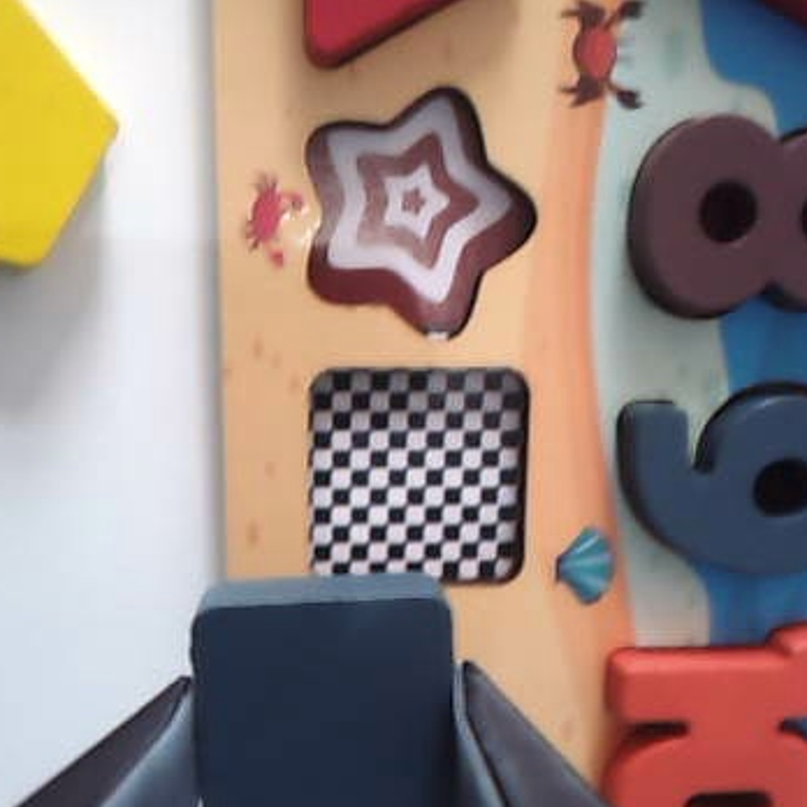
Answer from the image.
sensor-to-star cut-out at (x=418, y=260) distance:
16.6 cm
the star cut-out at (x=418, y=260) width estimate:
3.4 cm
